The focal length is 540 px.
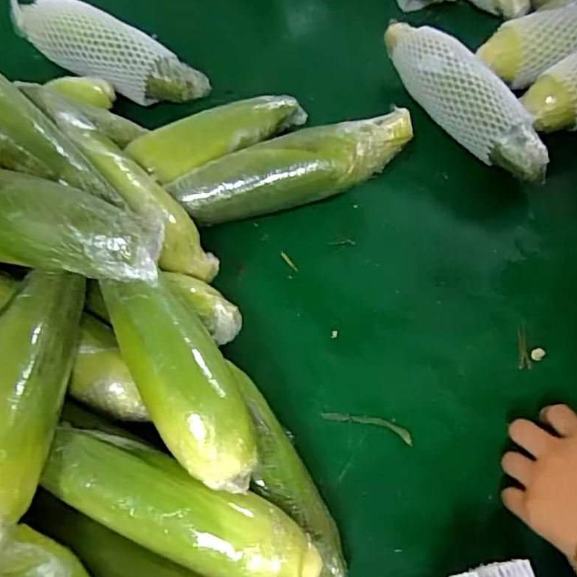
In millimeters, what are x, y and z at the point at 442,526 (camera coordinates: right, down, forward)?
(126, 194, 422)

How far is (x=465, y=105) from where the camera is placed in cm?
58.8

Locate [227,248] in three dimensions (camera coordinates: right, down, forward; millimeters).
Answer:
(-61, -40, 557)

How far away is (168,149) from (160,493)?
35.1cm

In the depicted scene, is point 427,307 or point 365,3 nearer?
point 427,307

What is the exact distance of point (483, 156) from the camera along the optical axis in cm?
60.3

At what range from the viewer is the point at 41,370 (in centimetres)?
36.1

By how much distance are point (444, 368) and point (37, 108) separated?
1.372 feet

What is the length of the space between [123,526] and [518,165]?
1.648ft

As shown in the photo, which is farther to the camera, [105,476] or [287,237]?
[287,237]

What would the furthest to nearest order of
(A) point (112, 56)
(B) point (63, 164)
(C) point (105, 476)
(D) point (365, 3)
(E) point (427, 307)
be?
(D) point (365, 3)
(A) point (112, 56)
(E) point (427, 307)
(B) point (63, 164)
(C) point (105, 476)

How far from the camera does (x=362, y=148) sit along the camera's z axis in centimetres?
54.8

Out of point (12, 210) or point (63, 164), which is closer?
point (12, 210)

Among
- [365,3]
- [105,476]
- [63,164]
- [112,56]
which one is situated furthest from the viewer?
[365,3]

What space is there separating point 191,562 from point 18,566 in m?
0.104

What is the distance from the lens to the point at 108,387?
1.419 feet

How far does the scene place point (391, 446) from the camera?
45.5 cm

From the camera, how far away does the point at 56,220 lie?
37.8 cm

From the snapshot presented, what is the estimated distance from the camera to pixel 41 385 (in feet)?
1.166

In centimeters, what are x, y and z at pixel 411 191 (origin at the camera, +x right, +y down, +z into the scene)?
(13.7, -10.6, 60.1)

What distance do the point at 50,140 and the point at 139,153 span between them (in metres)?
0.109

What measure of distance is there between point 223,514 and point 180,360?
4.25 inches

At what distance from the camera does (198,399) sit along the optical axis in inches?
14.22
